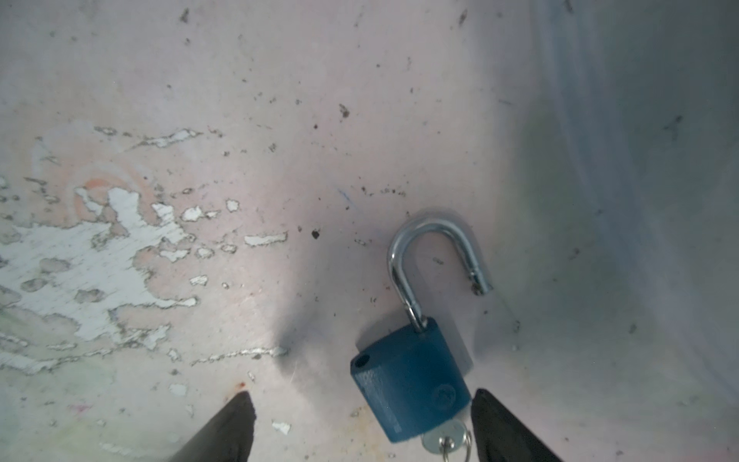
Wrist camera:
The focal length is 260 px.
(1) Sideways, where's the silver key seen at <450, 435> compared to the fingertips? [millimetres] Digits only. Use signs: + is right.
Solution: 44
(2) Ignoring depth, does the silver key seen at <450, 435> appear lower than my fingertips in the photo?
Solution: yes
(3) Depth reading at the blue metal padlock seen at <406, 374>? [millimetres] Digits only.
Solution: 97
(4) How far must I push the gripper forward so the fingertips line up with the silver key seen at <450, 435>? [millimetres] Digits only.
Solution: 10
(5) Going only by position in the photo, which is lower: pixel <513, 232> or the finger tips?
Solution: the finger tips
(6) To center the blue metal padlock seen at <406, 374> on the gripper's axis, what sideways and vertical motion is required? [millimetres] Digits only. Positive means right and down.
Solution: (19, -6)
